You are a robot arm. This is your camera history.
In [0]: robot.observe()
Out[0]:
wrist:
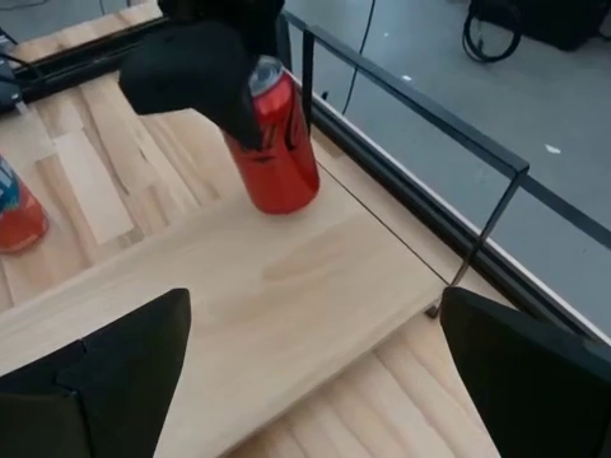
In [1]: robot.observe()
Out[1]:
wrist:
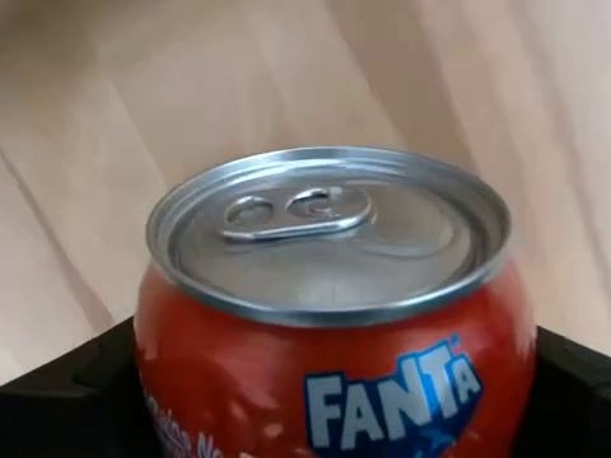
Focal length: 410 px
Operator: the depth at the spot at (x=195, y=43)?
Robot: 12.3 centimeters
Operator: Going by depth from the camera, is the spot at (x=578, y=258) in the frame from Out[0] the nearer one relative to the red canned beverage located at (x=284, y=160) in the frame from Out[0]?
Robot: No
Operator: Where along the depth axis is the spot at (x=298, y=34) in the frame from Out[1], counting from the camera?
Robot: 12.2 centimeters
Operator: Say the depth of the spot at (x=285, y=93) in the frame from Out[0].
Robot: 29.4 centimeters
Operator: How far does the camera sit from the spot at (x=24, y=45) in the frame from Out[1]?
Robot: 12.4 centimeters
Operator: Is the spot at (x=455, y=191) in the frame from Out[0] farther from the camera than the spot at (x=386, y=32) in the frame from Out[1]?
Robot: Yes
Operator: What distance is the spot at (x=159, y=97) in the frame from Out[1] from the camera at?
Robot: 12.8 centimeters
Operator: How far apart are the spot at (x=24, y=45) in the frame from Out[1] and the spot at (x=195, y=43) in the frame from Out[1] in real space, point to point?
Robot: 5.5 centimeters
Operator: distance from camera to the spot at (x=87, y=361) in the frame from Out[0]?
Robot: 6.5 centimeters
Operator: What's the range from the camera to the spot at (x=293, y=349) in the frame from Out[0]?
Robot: 31.1 centimeters
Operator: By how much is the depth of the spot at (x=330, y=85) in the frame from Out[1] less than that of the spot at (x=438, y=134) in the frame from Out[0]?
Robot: 160.3 centimeters
